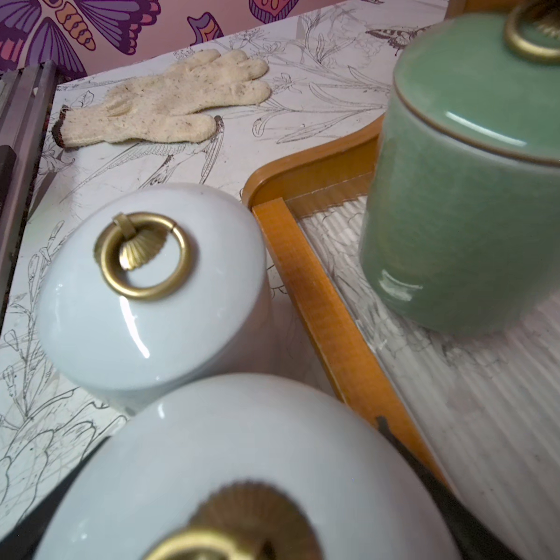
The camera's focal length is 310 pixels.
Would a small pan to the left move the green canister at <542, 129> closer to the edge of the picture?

Yes

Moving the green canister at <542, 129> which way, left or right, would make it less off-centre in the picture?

Left

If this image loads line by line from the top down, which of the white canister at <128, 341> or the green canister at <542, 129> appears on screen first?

The green canister

